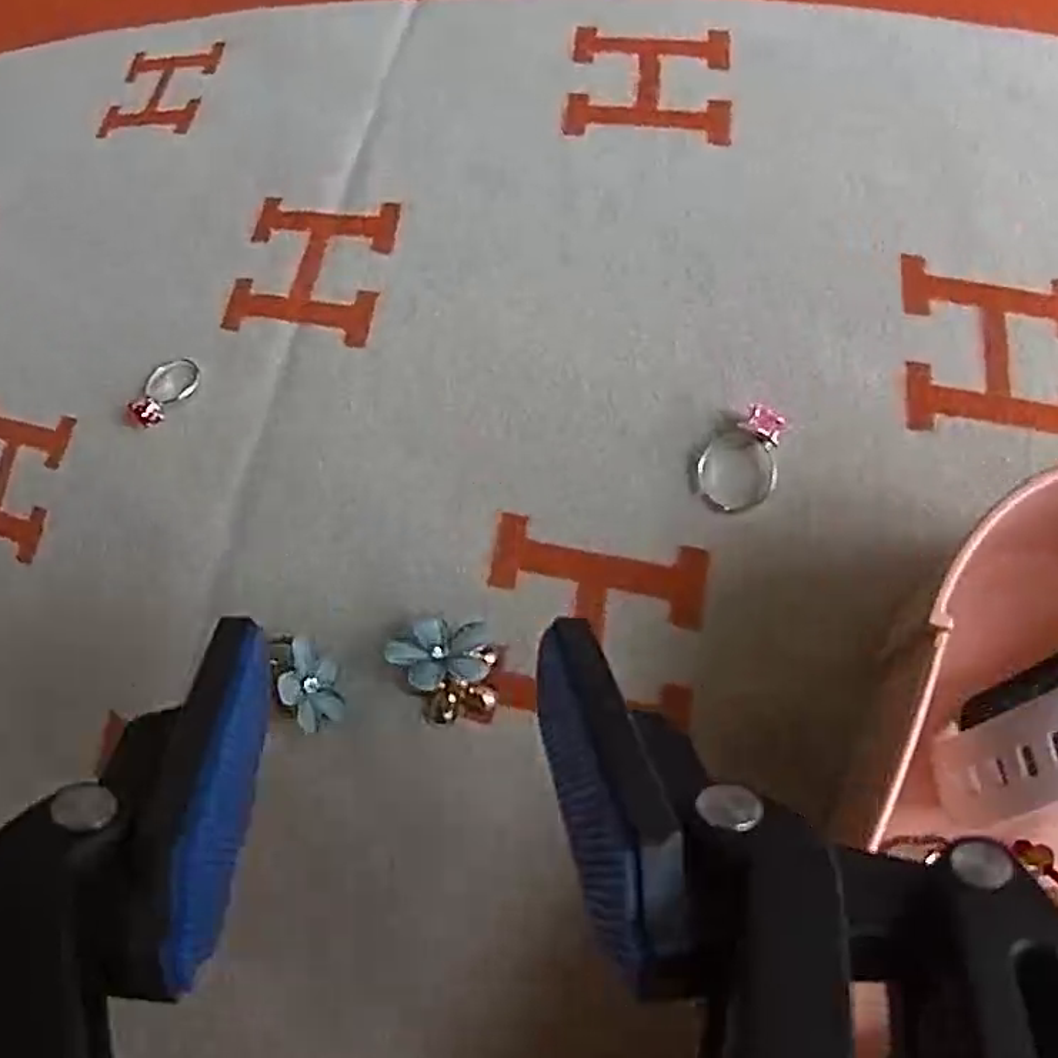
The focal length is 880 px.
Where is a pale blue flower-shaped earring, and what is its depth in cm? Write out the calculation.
Position in the image: (307, 683)
Opposite edges: (300, 636), (316, 731)
Size in pixels = sqrt((316 - 300)^2 + (731 - 636)^2) = 96 px
Physical size: about 2.1 cm
Distance from the camera = focal length * physical size / size in pixels = 880 * 2.1 / 96 = 19.2 cm
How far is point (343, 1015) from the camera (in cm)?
15.1
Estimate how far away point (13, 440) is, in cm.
24.8
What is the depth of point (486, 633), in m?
0.18
